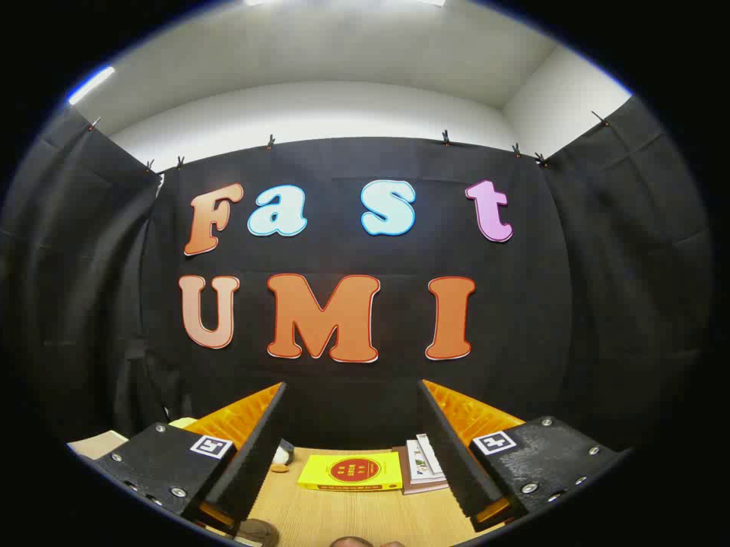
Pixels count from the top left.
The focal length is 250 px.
How far into the scene is the spot at pixel [271, 122], counting from the camera? Reply in plain English.
=> From the look of it, the spot at pixel [271, 122] is 103.1 cm from the camera.
Distance from the spot at pixel [321, 375] to the spot at pixel [154, 377]? Reply in plain English.
=> The distance of the spot at pixel [154, 377] from the spot at pixel [321, 375] is about 86.6 cm.
Range to the spot at pixel [154, 377]? Reply in plain English.
=> In camera coordinates, the spot at pixel [154, 377] has a depth of 75.4 cm.
Which has the larger depth value, the spot at pixel [321, 375] or the spot at pixel [414, 129]? Reply in plain English.
=> Between the spot at pixel [414, 129] and the spot at pixel [321, 375], the one that lies farther from the camera is the spot at pixel [414, 129].
Is the spot at pixel [439, 209] more than 200 cm from where the picture was taken?
=> nope
What is the distance between the camera and the spot at pixel [152, 235]? Reply in plain English.
=> The range from the camera to the spot at pixel [152, 235] is 85.2 cm.
Compute the depth of the spot at pixel [407, 238] in camera coordinates. Reply in plain English.
=> Along the camera's viewing axis, the spot at pixel [407, 238] is 78.7 cm out.
How much distance lies between the spot at pixel [414, 129] and the spot at pixel [152, 235], point to point? Reply in plain English.
=> The vector from the spot at pixel [414, 129] to the spot at pixel [152, 235] has a length of 138.5 cm.
